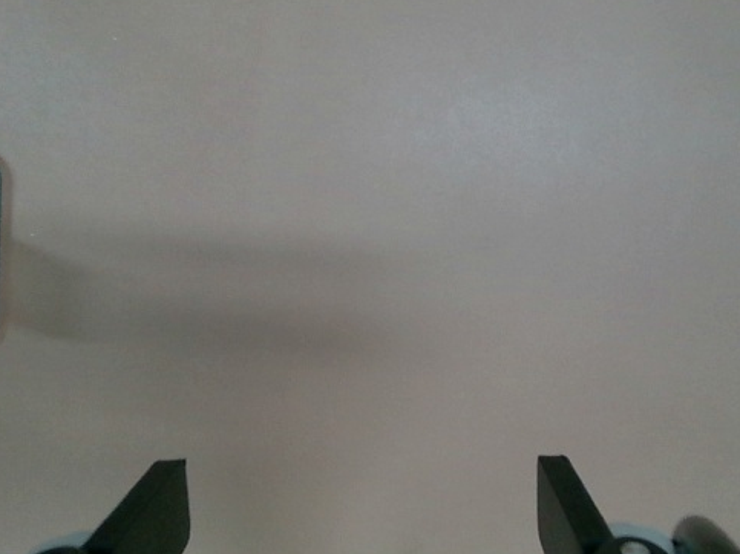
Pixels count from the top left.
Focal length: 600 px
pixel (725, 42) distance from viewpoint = 22.3 inches
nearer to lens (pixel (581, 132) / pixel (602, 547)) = pixel (602, 547)
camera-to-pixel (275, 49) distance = 23.3 inches
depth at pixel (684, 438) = 25.2 inches
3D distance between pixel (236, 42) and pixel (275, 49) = 1.5 inches
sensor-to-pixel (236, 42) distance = 23.4 inches
